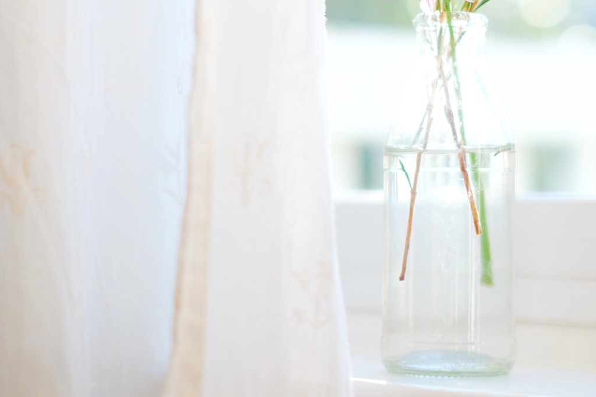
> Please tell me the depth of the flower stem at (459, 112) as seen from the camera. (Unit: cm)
66.0 centimetres.
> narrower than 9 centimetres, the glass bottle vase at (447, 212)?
Yes.
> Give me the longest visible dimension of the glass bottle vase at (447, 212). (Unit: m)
0.186 metres.
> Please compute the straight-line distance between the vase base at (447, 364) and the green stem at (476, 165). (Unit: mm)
101 millimetres.
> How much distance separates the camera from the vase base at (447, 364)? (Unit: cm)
63.8 centimetres.
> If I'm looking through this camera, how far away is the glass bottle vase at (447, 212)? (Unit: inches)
25.9 inches.
